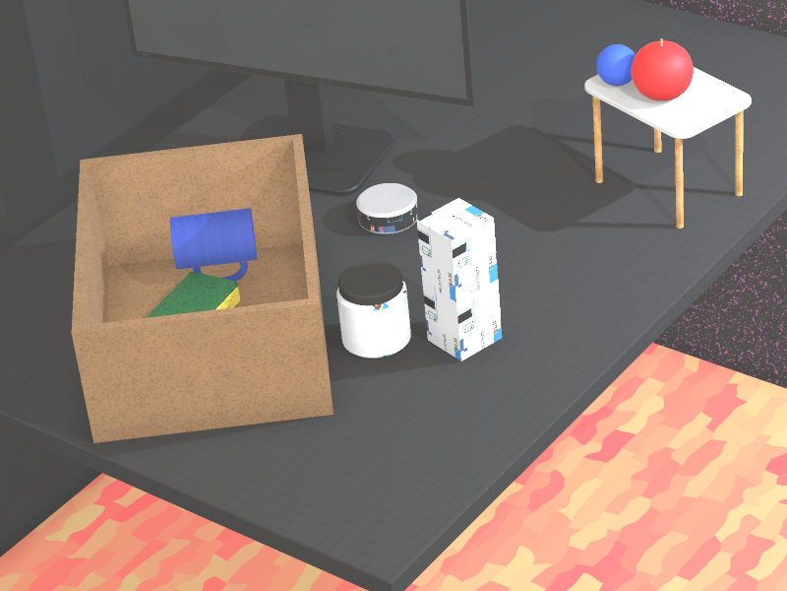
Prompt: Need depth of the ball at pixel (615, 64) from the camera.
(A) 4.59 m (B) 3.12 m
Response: B

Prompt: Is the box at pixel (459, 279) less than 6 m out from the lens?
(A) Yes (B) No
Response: A

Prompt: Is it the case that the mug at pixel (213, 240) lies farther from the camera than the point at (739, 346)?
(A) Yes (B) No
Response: B

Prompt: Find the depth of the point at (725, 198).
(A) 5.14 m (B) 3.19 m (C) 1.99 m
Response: B

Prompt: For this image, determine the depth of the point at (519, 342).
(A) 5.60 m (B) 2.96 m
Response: B

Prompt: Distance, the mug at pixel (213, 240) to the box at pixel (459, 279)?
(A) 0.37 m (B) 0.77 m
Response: A

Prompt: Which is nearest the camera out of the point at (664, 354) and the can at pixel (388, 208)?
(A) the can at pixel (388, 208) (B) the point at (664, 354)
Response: A

